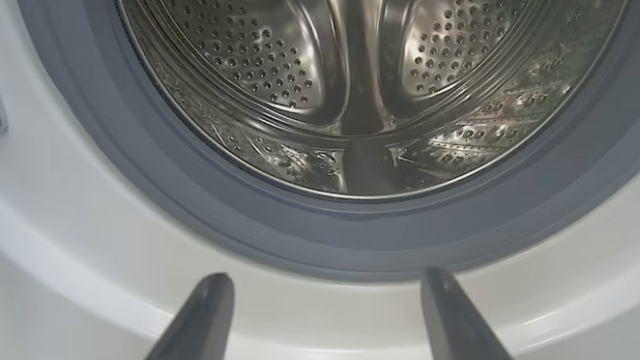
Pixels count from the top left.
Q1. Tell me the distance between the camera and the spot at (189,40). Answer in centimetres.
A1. 51.9 cm

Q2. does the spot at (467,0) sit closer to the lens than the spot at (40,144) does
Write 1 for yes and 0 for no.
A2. 0

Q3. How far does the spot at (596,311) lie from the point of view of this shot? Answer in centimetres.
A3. 30.6 cm

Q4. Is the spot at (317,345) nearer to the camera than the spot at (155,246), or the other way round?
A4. the spot at (155,246)

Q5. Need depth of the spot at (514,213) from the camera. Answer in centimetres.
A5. 28.1 cm

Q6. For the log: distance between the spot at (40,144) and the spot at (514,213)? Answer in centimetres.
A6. 25.5 cm

